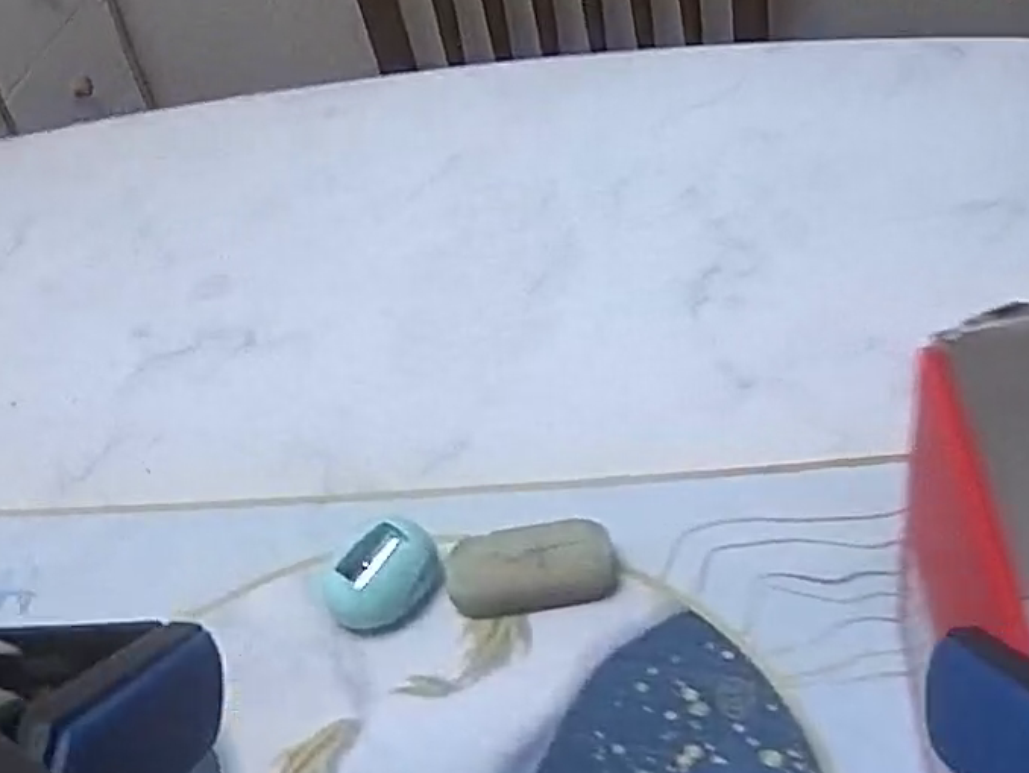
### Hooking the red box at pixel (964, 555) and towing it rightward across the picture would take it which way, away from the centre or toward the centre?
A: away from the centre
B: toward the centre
A: away from the centre

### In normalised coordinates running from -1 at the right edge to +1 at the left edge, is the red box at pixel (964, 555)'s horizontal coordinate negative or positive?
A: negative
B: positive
A: negative

